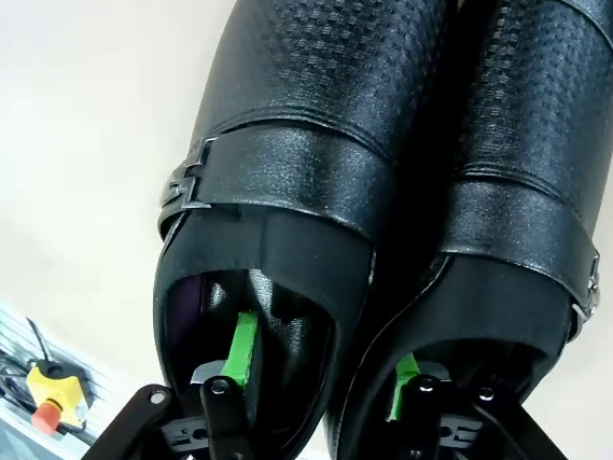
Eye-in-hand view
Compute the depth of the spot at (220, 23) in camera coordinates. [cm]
I'd estimate 16.1 cm.
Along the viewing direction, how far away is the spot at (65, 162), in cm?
That's 20.0 cm.
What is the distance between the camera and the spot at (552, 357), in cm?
I'd say 9.1 cm.
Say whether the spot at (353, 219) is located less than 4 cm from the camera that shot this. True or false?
False.
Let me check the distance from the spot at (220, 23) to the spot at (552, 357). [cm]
It comes to 18.5 cm.
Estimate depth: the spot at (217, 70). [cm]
Close to 12.3 cm.
